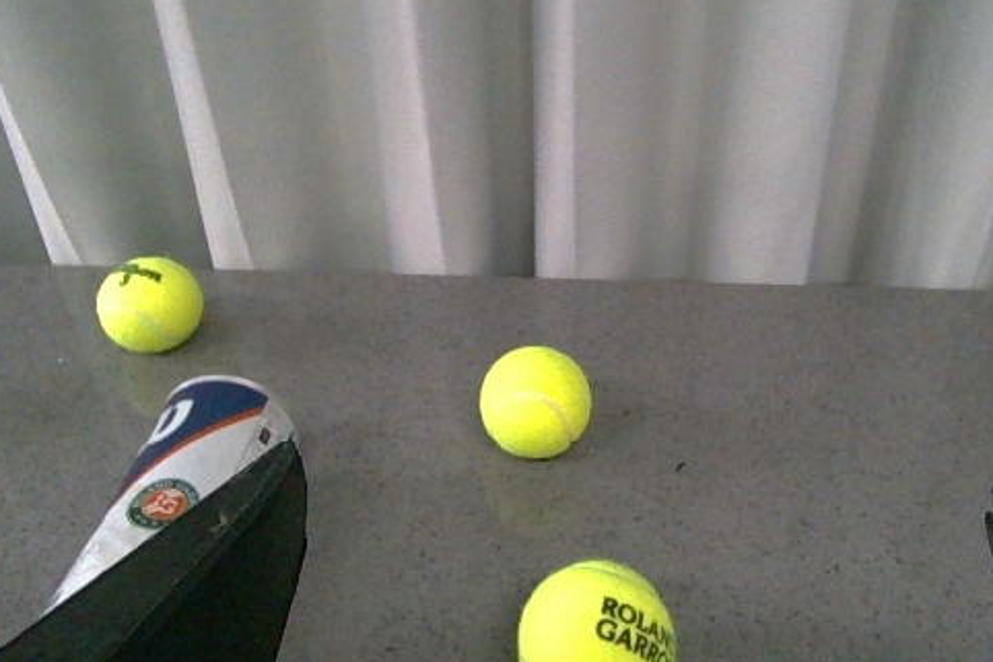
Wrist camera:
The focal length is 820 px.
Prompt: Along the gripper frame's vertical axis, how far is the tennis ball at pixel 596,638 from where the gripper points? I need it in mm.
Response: down: 216

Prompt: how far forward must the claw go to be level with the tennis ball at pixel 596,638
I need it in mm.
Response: 137

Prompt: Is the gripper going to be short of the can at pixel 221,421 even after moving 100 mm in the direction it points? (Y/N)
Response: Y

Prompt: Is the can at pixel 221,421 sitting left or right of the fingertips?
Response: left

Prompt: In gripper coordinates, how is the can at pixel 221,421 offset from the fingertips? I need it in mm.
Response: left: 190, down: 205, forward: 258

